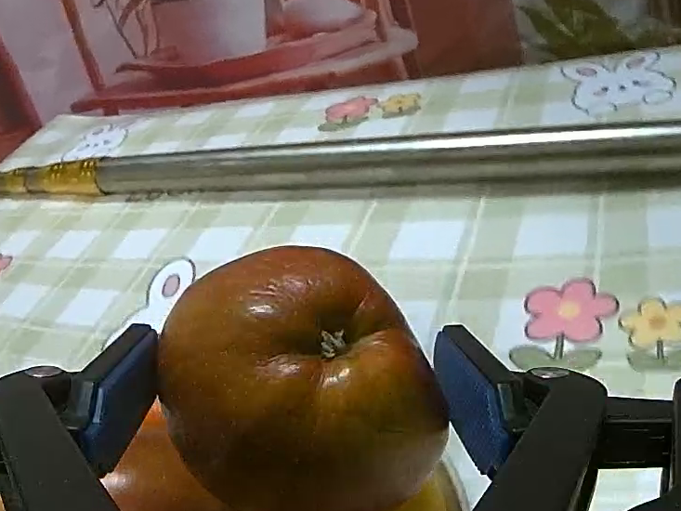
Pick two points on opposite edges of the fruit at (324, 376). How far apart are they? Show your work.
Real span ≈ 4.9 cm
Endpoints: (182, 456), (409, 329)
Apparent span = sqrt((409 - 182)^2 + (456 - 329)^2) = 260 px
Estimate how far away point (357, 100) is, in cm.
53.2
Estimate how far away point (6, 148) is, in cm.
97.4
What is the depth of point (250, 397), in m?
0.115
